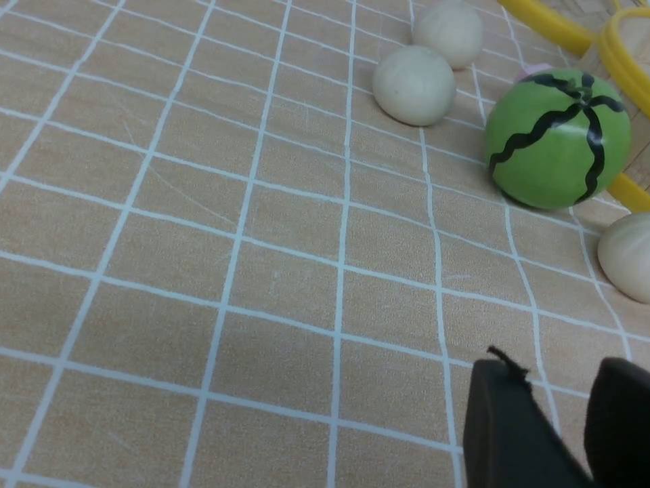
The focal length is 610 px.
point-to-point distance the point at (115, 396)–the point at (443, 452) (metres): 0.119
estimated depth of the point at (484, 186) (metres): 0.359
nearer item, the point at (236, 459) vs the point at (485, 209): point at (236, 459)
camera-to-point at (341, 135) distance (metres): 0.348
Euclidean distance the point at (341, 135) to the point at (485, 209) (metres): 0.091
the point at (21, 250) camera range (metres): 0.228
the point at (115, 396) depth value (metres): 0.202
depth to the point at (443, 452) (metres): 0.228
